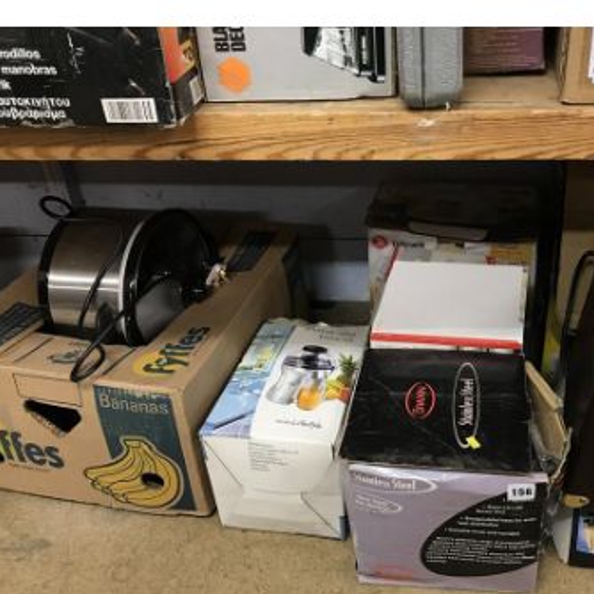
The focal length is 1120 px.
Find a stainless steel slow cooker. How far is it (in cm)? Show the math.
Location: (123, 274)
Opposite edges: (38, 294), (216, 251)
Apparent span = sqrt((216 - 38)**2 + (294 - 251)**2) = 183 px
Physical span ~ 28.7 cm
Distance = focal length * physical span / apparent span = 1120 * 28.7 / 183 = 175.7 cm
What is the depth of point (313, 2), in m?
1.32
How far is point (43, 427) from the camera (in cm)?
168.9
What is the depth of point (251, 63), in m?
1.35
